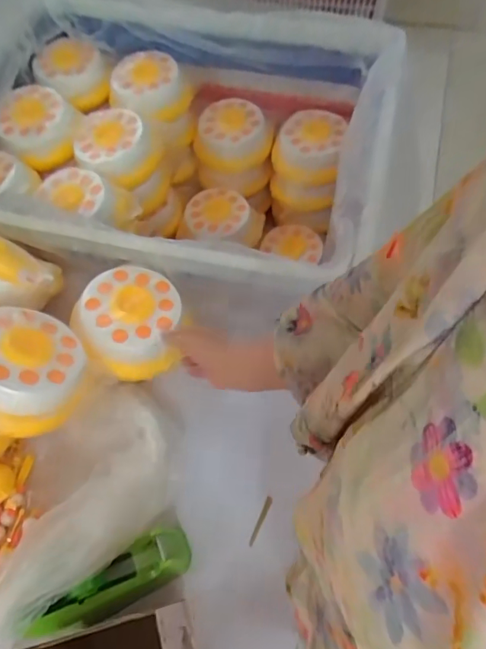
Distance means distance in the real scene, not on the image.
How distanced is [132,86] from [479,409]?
39.55 inches

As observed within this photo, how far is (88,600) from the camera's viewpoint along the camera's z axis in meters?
0.512

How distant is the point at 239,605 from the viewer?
587 mm

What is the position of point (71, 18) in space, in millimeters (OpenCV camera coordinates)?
(-388, -683, 1056)

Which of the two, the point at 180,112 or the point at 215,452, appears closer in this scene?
the point at 215,452

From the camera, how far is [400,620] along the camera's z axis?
0.228 meters

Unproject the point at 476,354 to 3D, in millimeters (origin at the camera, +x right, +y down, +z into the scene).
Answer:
(104, 14, 214)

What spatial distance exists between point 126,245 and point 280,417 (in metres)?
0.346

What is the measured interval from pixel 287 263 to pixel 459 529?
1.651 ft

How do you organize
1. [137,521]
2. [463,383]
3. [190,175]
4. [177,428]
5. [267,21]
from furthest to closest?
[190,175]
[267,21]
[177,428]
[137,521]
[463,383]

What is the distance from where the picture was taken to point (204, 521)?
0.621 meters

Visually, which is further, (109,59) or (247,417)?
(109,59)

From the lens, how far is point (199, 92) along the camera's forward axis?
1.083 meters

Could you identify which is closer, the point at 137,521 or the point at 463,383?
the point at 463,383

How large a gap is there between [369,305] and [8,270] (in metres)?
0.516

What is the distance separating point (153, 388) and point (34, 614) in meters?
0.309

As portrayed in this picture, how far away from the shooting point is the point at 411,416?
244mm

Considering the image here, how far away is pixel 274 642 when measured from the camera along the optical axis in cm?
56.8

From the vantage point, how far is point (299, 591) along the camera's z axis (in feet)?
1.499

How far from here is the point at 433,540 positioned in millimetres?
218

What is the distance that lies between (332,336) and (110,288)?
37.4 cm

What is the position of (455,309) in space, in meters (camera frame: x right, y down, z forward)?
(0.098, -0.006, 0.221)

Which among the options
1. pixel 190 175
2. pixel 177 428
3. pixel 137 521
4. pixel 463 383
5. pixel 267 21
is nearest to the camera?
pixel 463 383
